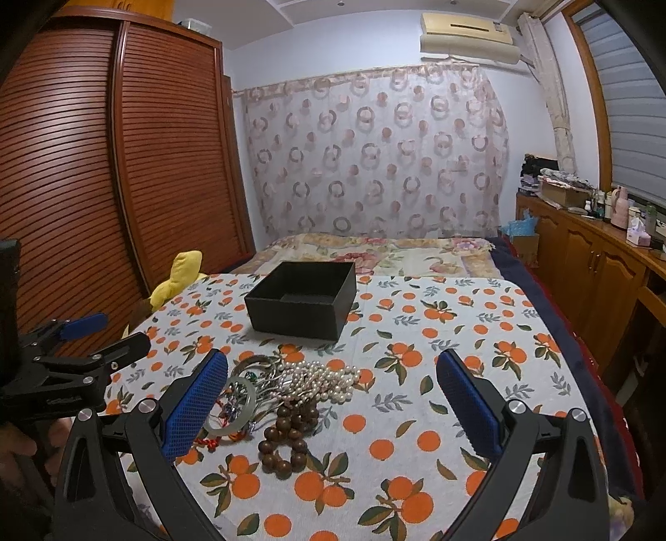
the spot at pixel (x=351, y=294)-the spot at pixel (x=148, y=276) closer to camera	spot at pixel (x=351, y=294)
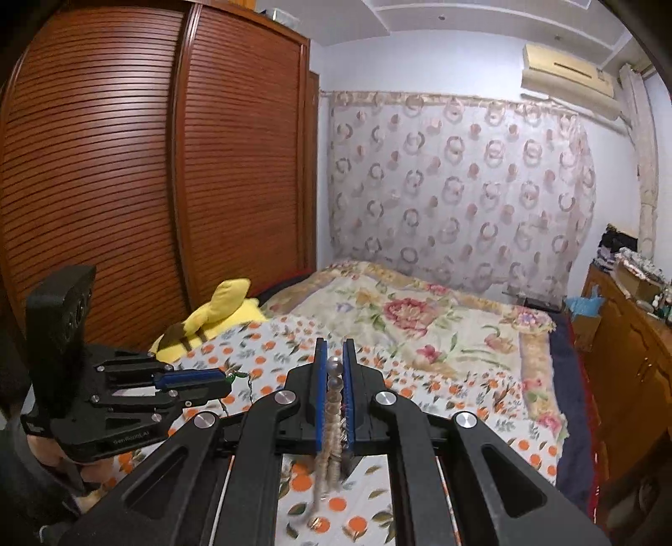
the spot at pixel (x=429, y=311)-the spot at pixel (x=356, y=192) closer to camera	spot at pixel (x=429, y=311)
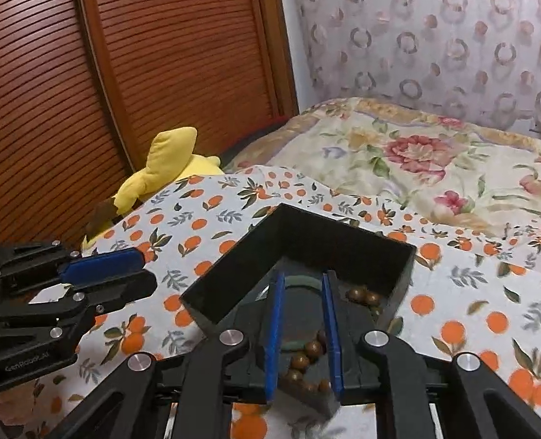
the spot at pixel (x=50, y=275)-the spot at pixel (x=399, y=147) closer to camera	spot at pixel (x=50, y=275)
